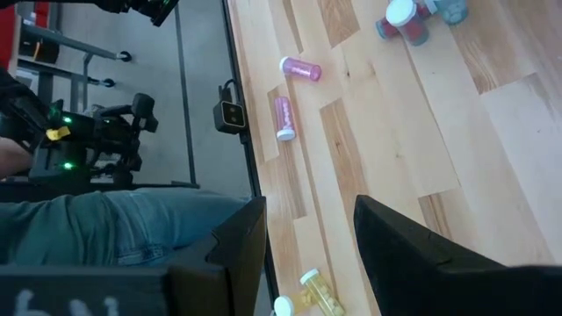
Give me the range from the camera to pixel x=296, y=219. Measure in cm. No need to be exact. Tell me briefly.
Pixel x=296, y=219 sits 41 centimeters from the camera.

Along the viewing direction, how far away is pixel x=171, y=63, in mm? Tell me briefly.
Pixel x=171, y=63 lies at roughly 2535 millimeters from the camera.

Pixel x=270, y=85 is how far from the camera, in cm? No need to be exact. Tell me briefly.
Looking through the camera, pixel x=270, y=85 is about 47 centimeters away.

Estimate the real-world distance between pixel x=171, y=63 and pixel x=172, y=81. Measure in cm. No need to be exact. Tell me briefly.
The direct distance between pixel x=171, y=63 and pixel x=172, y=81 works out to 18 centimeters.

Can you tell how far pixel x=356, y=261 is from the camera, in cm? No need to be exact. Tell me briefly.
Relative to the camera, pixel x=356, y=261 sits at a depth of 35 centimeters.

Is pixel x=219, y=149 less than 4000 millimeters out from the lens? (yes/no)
Yes

